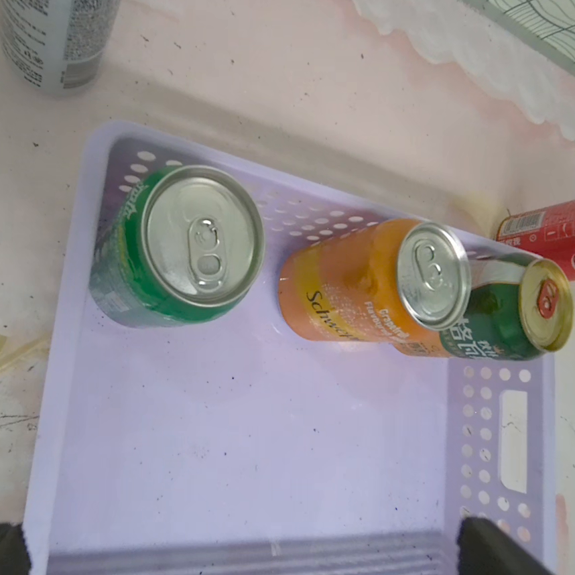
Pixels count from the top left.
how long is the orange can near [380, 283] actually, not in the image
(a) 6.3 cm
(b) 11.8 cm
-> b
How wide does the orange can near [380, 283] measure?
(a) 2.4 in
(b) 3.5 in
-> a
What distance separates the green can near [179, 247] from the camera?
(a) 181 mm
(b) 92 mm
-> a
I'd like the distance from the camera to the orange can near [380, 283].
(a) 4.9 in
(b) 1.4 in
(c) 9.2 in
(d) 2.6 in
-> c
